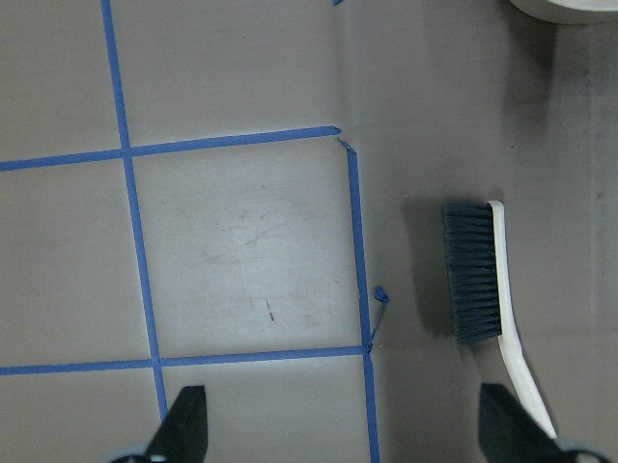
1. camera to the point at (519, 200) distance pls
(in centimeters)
About 45.9 centimetres
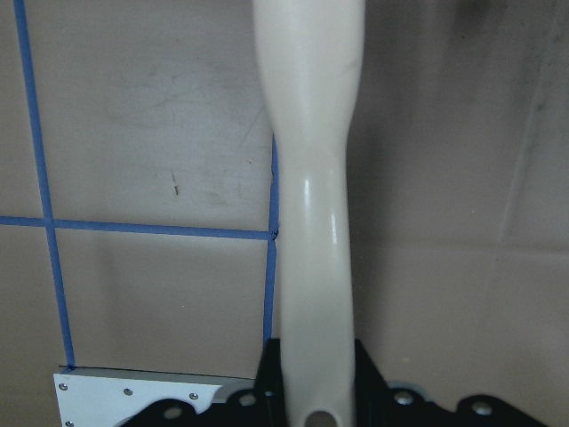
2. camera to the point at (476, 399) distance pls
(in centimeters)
About 10.8 centimetres
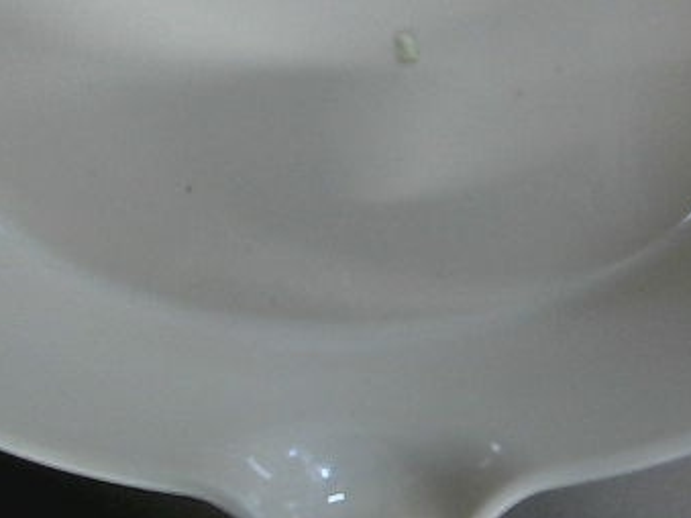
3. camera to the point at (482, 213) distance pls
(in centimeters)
About 20.3 centimetres
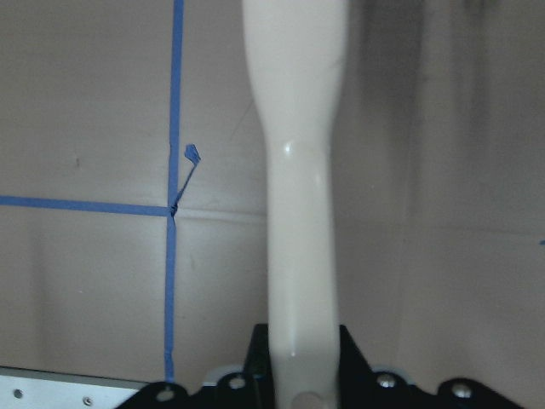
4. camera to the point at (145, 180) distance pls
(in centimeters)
About 41.9 centimetres
